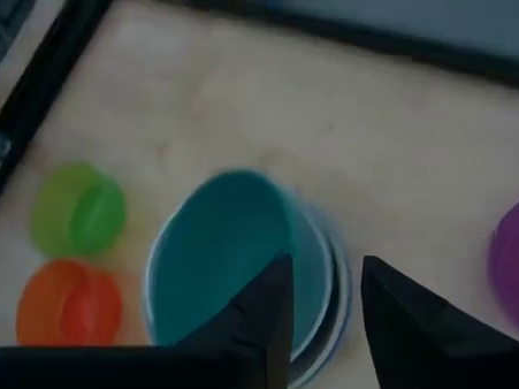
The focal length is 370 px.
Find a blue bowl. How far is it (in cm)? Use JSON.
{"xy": [241, 223], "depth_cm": 30.5}
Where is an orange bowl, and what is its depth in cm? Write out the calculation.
Pixel: (69, 309)
Opposite edges: (20, 302), (120, 302)
Size in pixels = 120 − 20 = 100 px
Actual size ≈ 11.1 cm
Depth = focal length × actual size ÷ size in pixels = 370 × 11.1 ÷ 100 = 41.1 cm
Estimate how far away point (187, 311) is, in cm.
30.0
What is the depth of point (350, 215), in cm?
35.5
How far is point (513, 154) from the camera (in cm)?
31.9
